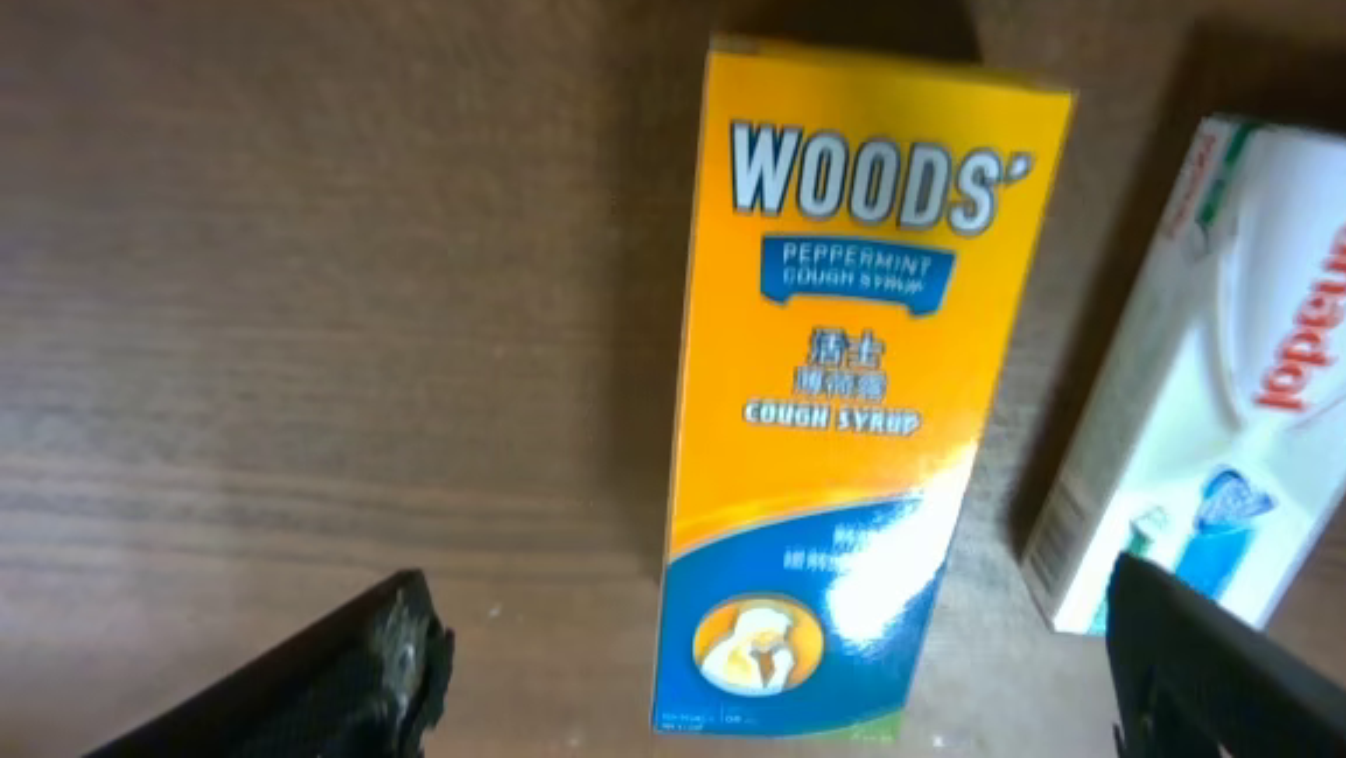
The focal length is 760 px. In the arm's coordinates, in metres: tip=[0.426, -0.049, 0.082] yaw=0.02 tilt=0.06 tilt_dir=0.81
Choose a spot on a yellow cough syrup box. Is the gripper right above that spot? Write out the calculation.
Yellow cough syrup box: at (878, 159)
Spot straight below the gripper: (730, 436)
Gap right in the image ≈ 0.023 m
Gap up in the image ≈ 0.049 m
Image right, in the arm's axes = (cos(yaw), sin(yaw)) = (cos(0.02), sin(0.02)) = (1.000, 0.020)
Image up, in the arm's axes = (-sin(yaw), cos(yaw)) = (-0.020, 1.000)
Move = gap right × image right + gap up × image up = 0.023 × (1.000, 0.020) + 0.049 × (-0.020, 1.000) = (0.022, 0.049) m
New position = tip + move = (0.426, -0.049) + (0.022, 0.049) = (0.448, 0.000) m
Distance to move = √(0.022² + 0.049²) = 0.054 m
Lined up (within 0.02 m)? 0.054 ≥ 0.02, so no
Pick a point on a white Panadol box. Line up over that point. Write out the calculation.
White Panadol box: at (1319, 248)
Spot straight below the gripper: (730, 436)
Gap right in the image ≈ 0.113 m
Gap up in the image ≈ 0.029 m
Image right, in the arm's axes = (cos(yaw), sin(yaw)) = (cos(0.02), sin(0.02)) = (1.000, 0.020)
Image up, in the arm's axes = (-sin(yaw), cos(yaw)) = (-0.020, 1.000)
Move = gap right × image right + gap up × image up = 0.113 × (1.000, 0.020) + 0.029 × (-0.020, 1.000) = (0.112, 0.031) m
New position = tip + move = (0.426, -0.049) + (0.112, 0.031) = (0.538, -0.018) m
Distance to move = √(0.112² + 0.031²) = 0.116 m
Lined up before the move (within 0.02 m)? 0.116 ≥ 0.02, so no
